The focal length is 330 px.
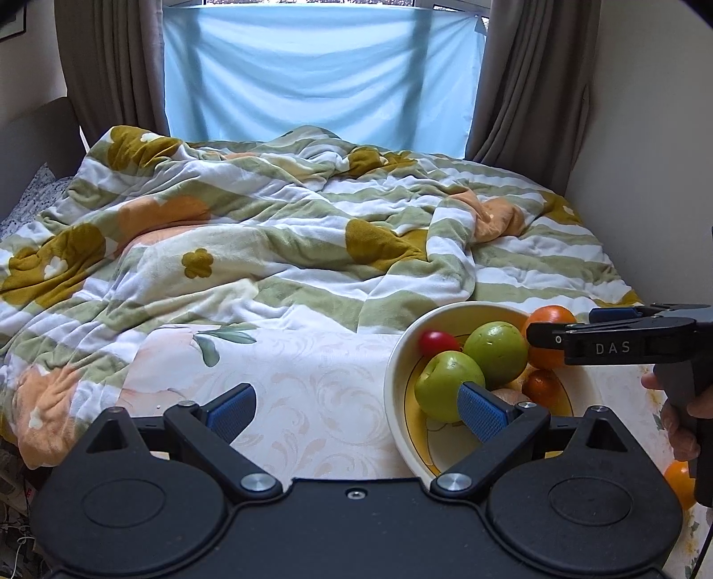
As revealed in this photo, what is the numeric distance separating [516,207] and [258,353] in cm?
79.8

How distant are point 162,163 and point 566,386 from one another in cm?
92.9

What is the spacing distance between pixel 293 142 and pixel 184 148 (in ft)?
1.26

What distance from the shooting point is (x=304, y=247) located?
24.85 inches

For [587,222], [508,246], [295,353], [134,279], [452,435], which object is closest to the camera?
[452,435]

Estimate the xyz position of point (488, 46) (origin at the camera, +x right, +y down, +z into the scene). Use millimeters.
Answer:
(481, -971, 853)

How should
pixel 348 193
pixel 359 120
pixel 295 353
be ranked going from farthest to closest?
1. pixel 359 120
2. pixel 348 193
3. pixel 295 353

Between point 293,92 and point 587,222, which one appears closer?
point 587,222

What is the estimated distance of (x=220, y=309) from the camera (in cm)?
55.3

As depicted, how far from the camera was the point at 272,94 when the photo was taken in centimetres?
110.1

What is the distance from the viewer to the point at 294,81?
1070mm

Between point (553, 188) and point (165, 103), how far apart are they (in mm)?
1651

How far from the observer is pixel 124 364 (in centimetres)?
45.1

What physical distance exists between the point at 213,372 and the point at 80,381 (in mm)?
389

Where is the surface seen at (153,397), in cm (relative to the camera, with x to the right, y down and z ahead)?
(-17.2, 7.3, 23.8)

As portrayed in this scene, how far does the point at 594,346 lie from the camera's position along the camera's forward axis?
6.25 inches

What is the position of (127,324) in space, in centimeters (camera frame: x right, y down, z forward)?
(-42.0, 2.5, 50.6)

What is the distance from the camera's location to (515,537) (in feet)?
0.14

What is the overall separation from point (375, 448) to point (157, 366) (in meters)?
0.20

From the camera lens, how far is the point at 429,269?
0.56m

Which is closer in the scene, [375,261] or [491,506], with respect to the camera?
[491,506]

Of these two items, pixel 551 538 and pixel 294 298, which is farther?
pixel 294 298

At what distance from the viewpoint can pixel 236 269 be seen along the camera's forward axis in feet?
1.95
